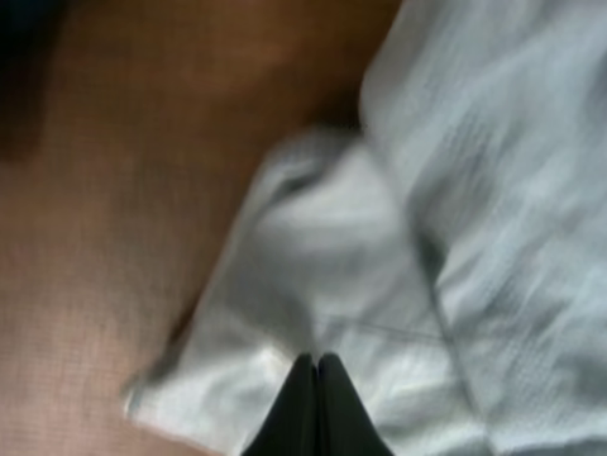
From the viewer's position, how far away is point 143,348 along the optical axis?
14.2 cm

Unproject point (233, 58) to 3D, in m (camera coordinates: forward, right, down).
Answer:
(0.109, -0.018, -0.044)

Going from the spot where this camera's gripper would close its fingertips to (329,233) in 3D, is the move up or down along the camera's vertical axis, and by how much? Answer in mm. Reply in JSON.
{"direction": "up", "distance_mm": 32}

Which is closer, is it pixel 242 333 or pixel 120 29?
pixel 120 29

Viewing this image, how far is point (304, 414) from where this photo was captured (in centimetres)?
6.6

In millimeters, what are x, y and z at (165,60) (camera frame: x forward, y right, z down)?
(111, -37, -45)

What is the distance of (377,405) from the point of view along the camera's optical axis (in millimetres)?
136

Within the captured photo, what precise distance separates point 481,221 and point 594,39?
54mm

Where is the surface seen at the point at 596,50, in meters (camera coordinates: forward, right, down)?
(0.102, 0.076, -0.046)

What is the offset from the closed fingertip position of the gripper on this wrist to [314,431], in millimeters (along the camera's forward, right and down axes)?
(-32, -2, -3)

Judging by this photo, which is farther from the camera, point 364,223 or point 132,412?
point 132,412

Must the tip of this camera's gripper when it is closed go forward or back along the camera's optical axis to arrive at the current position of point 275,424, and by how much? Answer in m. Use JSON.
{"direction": "back", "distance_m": 0.032}

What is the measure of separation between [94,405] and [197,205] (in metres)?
0.09

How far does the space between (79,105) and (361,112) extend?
0.08 metres

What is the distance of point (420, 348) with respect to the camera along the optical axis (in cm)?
13.0

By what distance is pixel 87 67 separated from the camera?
4.45 inches

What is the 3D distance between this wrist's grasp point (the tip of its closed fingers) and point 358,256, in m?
0.04

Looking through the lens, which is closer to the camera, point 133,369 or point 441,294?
point 441,294

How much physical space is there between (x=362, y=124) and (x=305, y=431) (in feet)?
0.26

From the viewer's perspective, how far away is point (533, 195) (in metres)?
0.11

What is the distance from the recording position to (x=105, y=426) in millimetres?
155

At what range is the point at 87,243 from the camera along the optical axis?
13.1 cm

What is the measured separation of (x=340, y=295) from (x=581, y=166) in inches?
3.11

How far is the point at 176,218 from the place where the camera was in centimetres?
12.6
